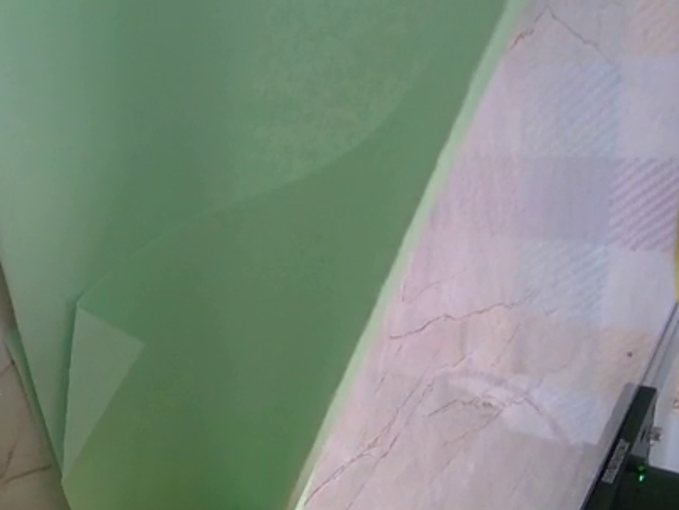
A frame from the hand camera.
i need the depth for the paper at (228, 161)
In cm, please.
7.0 cm
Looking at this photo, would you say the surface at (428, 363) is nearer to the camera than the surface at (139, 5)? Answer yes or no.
No
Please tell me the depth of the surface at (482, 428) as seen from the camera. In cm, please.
19.8 cm
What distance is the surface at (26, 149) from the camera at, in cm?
6.2 cm
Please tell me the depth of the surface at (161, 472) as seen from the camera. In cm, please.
7.8 cm
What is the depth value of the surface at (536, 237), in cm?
21.7 cm
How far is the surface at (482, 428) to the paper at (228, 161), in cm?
15.2 cm
